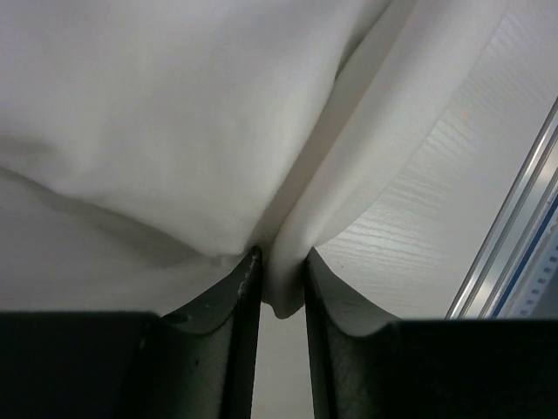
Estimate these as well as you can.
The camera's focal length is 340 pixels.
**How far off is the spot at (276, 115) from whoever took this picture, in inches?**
5.3 in, roughly.

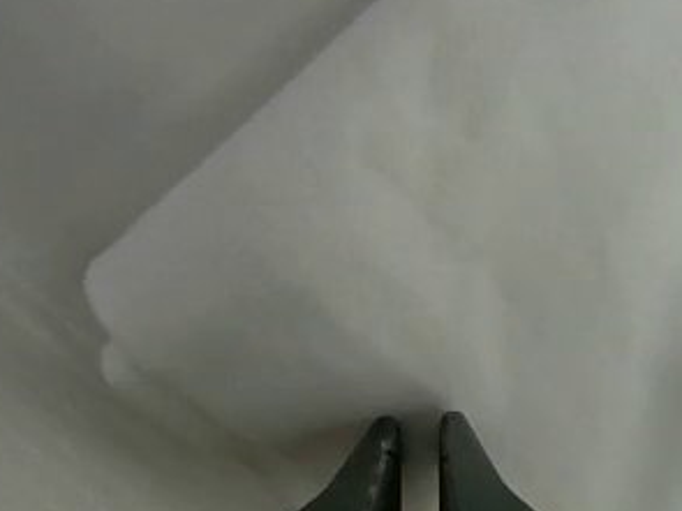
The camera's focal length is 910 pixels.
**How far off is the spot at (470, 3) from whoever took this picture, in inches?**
5.1 in, roughly.

